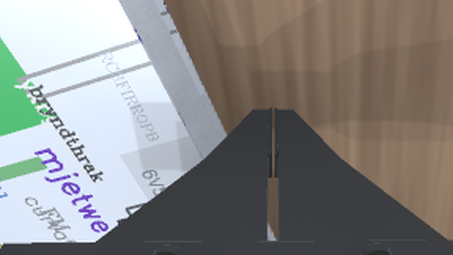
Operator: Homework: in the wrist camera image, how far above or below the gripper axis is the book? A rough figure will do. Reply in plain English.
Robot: Viewed through the wrist-mounted camera, the book is displaced vertically from the gripper's boresight by 22 millimeters up.
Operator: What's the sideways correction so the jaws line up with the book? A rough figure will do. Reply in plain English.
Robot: Relative to the jaws, the side-to-side position of the book is 62 millimeters left.
